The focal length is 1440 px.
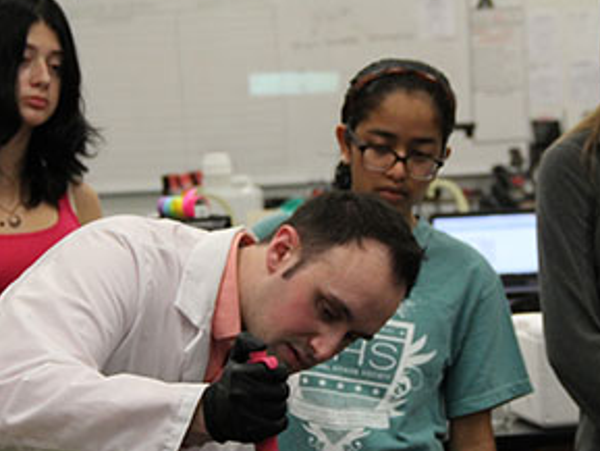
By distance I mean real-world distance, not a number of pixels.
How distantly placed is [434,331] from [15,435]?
72cm

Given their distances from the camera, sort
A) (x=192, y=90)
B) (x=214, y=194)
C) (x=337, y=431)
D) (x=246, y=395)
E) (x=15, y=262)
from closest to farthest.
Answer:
(x=246, y=395) < (x=337, y=431) < (x=15, y=262) < (x=214, y=194) < (x=192, y=90)

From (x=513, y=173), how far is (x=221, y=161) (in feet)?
8.59

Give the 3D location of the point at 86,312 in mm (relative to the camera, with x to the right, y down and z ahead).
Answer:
(-250, 102, 1693)

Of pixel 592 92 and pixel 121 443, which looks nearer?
pixel 121 443

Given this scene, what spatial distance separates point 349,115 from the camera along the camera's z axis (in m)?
2.23

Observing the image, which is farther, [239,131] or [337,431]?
[239,131]

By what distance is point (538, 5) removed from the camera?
777 cm

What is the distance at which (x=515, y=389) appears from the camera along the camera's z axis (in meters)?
2.09

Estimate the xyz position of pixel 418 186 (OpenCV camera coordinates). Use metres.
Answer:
(0.18, -0.06, 2.18)

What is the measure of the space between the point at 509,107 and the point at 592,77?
48cm

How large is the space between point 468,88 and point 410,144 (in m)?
5.62

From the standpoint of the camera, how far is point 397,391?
6.66 feet

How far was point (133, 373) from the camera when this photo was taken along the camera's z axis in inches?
72.0

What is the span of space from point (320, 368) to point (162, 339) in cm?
32

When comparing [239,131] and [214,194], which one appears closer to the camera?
[214,194]

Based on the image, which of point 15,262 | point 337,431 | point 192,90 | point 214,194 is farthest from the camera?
point 192,90

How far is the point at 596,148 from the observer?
2.27 m

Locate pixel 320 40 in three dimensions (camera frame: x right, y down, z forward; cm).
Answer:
(11, -96, 759)

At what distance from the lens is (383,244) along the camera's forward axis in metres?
1.67

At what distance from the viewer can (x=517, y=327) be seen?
3.01 m

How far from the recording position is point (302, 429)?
201 cm

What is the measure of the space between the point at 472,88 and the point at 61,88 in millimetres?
5354
